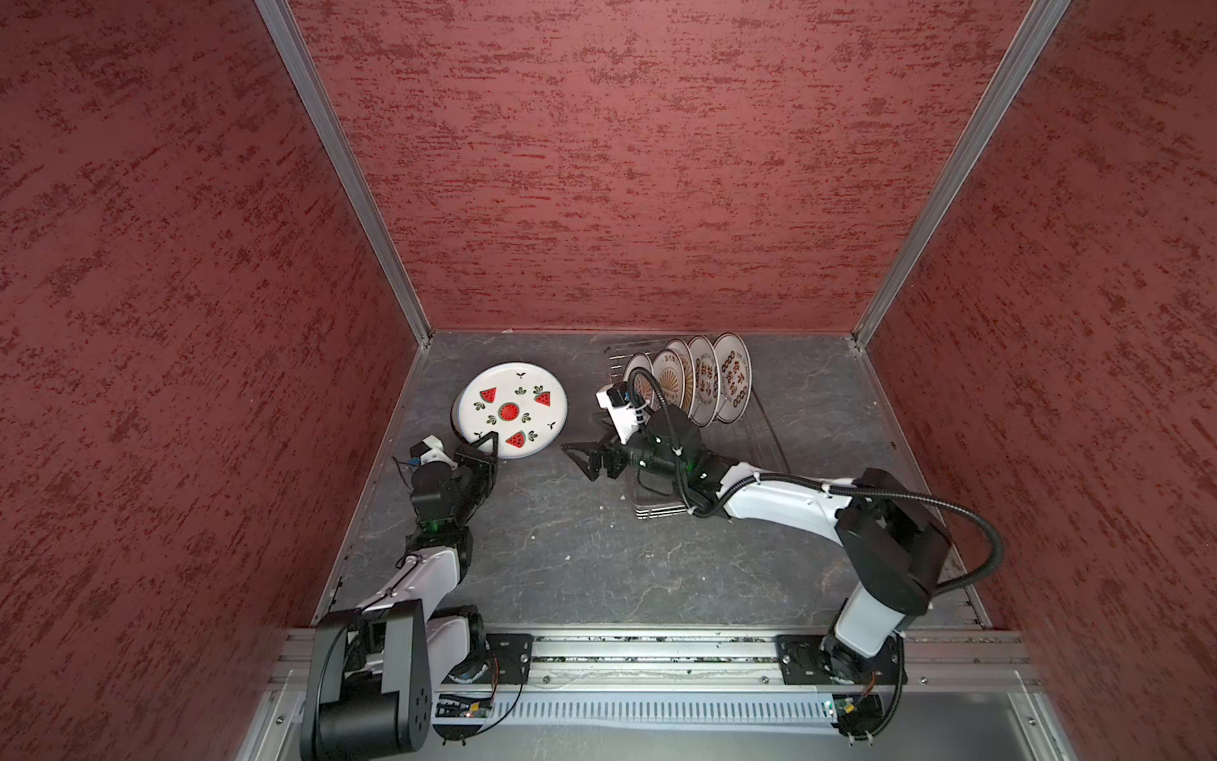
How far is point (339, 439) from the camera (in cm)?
91.5
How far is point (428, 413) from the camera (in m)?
1.08
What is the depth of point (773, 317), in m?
1.24
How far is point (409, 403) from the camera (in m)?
1.13
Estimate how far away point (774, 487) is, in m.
0.58
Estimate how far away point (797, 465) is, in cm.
100.4
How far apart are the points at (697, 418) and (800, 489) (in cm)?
47.6
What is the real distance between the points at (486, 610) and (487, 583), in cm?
4.5
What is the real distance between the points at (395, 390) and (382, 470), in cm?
23.1
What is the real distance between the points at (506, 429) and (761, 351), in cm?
70.5
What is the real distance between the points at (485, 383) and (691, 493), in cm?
47.9
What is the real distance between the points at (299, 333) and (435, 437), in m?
0.30
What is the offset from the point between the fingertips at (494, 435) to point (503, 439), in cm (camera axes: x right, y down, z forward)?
2.0, 0.6, -0.6
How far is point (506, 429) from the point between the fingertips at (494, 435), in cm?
2.5
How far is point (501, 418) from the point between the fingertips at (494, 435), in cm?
3.7
